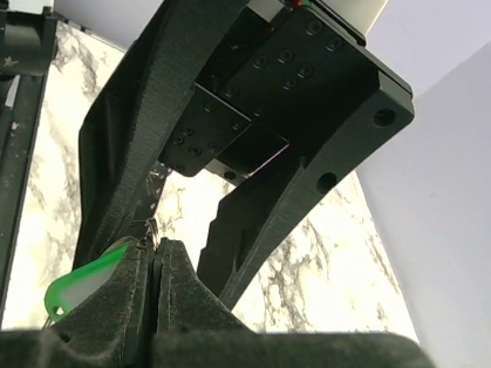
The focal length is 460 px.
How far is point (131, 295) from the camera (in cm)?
9.3
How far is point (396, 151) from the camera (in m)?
0.974
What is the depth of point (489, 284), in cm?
74.2
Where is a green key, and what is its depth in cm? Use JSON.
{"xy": [81, 287], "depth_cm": 15.7}
